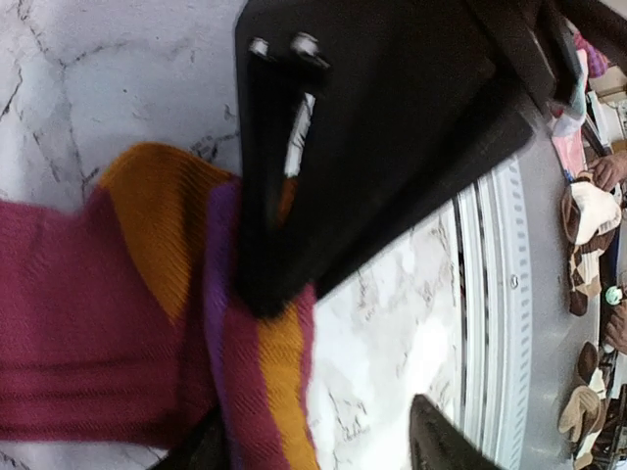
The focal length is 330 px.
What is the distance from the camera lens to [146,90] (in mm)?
90

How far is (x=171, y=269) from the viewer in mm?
82

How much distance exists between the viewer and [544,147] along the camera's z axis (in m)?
0.303

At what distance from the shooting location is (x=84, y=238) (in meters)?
0.073

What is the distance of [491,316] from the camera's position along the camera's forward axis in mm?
194

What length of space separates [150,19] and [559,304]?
15.80 inches

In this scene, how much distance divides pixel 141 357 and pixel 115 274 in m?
0.024

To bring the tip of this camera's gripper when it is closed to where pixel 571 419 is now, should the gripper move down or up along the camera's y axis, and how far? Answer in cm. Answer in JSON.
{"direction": "down", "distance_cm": 18.1}

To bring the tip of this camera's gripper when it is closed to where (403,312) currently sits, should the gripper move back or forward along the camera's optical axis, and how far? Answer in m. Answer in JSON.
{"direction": "forward", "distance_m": 0.051}

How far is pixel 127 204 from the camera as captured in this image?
7.8cm

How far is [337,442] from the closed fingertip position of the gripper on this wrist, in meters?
0.039

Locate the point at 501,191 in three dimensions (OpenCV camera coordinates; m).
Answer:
(0.132, -0.037, 0.215)

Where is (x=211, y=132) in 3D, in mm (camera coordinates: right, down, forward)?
(-36, -36, 102)

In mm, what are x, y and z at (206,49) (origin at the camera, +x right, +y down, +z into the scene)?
(-42, -70, 102)

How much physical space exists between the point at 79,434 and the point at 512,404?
0.277 m

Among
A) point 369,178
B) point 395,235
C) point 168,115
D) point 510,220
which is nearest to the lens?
point 369,178

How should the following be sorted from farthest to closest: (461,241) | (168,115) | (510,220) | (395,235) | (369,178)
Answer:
(510,220), (461,241), (168,115), (395,235), (369,178)

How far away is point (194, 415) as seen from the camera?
0.085 metres

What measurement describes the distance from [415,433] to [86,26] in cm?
17.1

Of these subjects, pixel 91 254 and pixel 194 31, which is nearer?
pixel 91 254

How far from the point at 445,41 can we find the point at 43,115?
10.7cm

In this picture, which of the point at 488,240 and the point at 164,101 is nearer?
the point at 164,101

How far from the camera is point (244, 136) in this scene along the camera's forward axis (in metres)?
0.079

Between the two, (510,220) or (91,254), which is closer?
(91,254)

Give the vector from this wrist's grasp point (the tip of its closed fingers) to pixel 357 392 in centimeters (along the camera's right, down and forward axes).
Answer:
(1.4, 0.9, 3.3)

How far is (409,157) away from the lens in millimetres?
51

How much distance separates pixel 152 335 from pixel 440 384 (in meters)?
0.143
